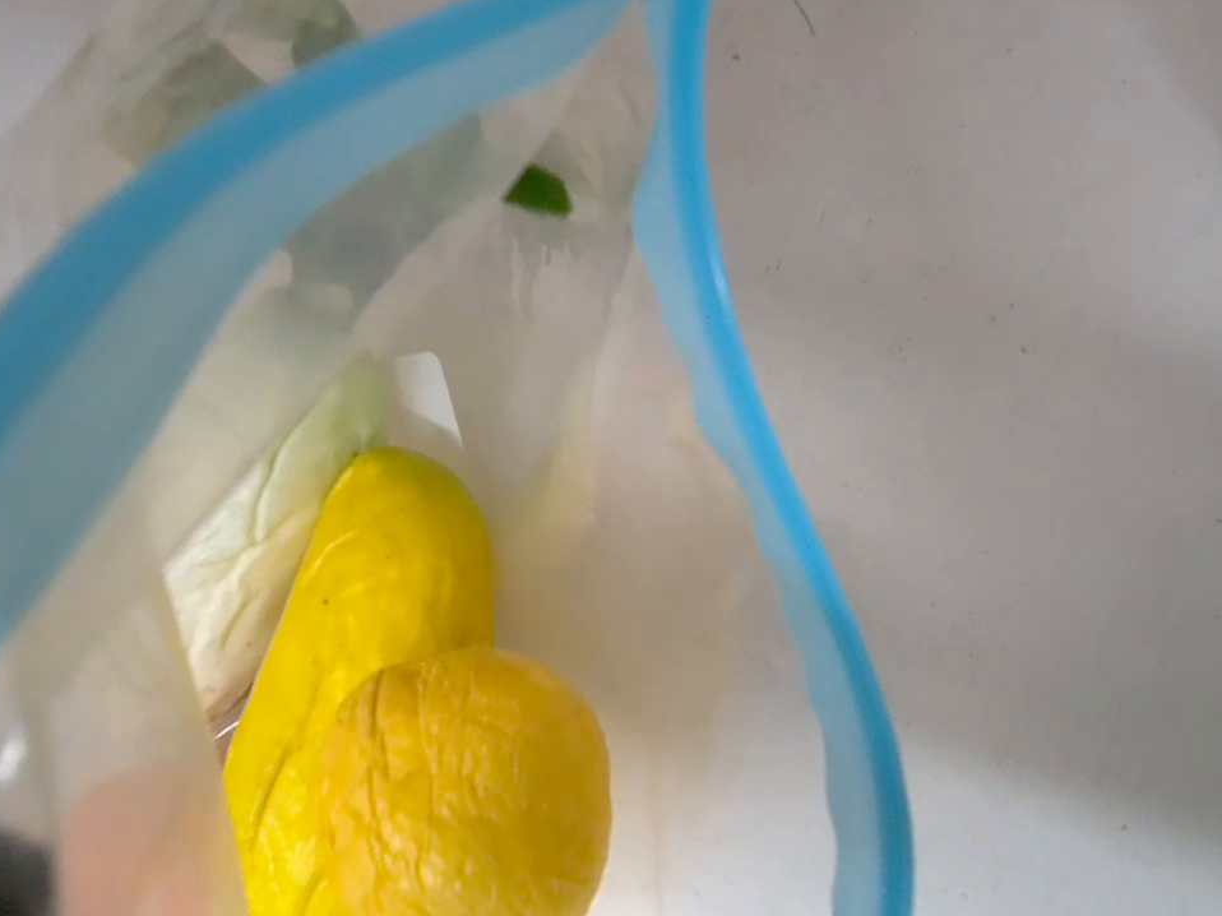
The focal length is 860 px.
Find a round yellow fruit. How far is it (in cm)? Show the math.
Pixel: (461, 750)
Edges: (325, 827), (609, 794)
Apparent size = √((609 - 325)² + (827 - 794)²) = 286 px
True size ≈ 5.3 cm
Distance from the camera = focal length × true size / apparent size = 860 × 5.3 / 286 = 15.9 cm
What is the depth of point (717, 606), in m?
0.208
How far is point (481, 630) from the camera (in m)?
0.195
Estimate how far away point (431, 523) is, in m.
0.187
